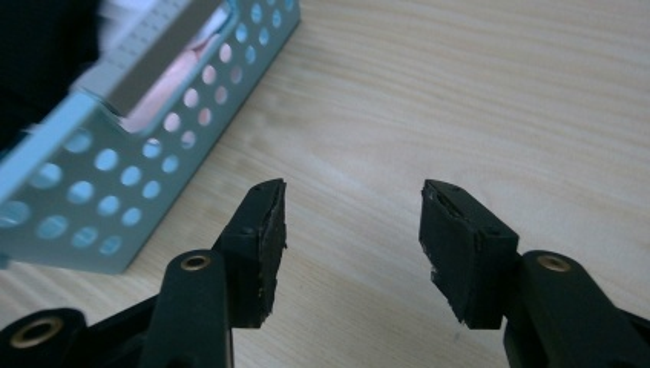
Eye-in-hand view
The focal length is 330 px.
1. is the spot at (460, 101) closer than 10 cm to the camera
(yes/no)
No
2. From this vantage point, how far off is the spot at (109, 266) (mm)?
153
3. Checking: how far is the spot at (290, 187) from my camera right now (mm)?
175
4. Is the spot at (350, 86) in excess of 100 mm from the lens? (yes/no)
Yes
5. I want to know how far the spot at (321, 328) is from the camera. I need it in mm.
145
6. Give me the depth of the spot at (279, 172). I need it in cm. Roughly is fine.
18
